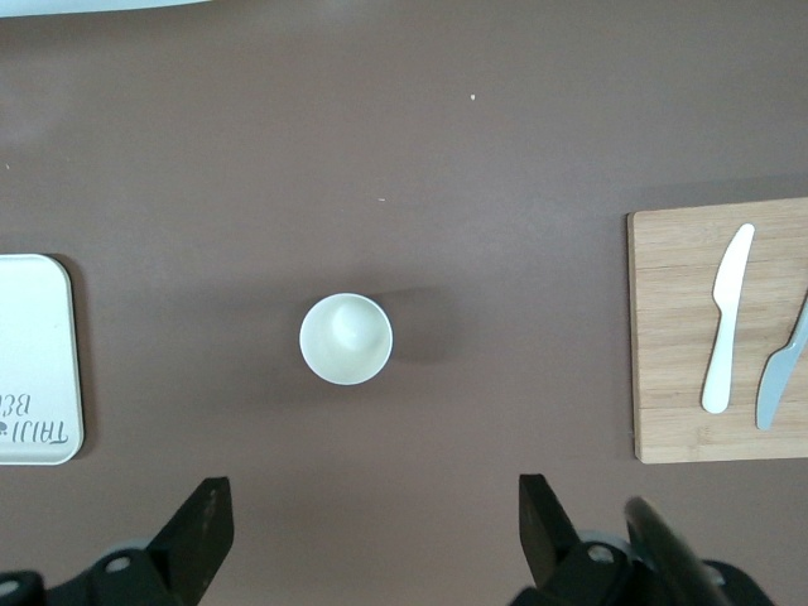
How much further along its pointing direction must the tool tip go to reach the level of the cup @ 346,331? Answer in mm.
That'd be 321 mm.
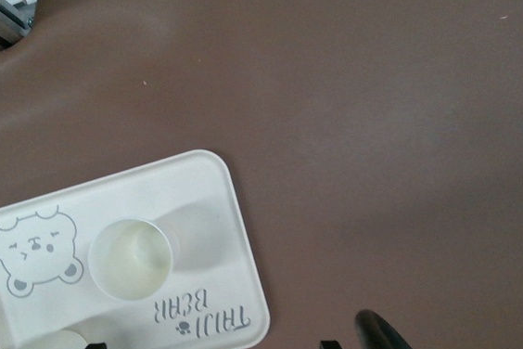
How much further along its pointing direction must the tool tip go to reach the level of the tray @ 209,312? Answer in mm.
That'd be 230 mm.
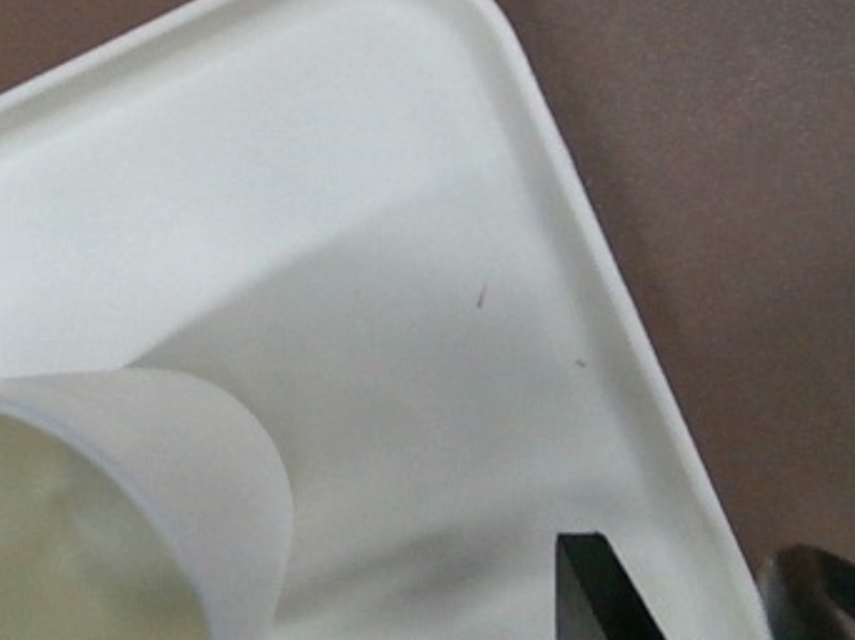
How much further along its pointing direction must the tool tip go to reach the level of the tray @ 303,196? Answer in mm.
That'd be 41 mm.
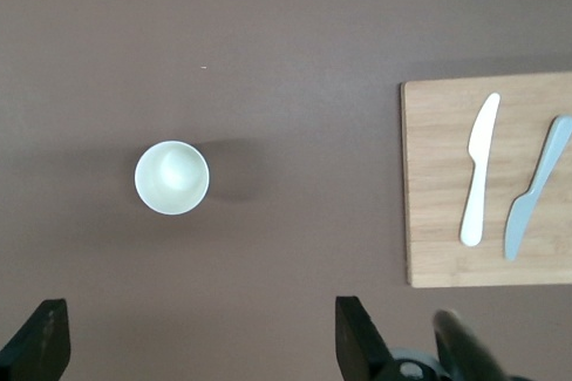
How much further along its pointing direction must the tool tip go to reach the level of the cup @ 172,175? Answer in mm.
That'd be 383 mm.
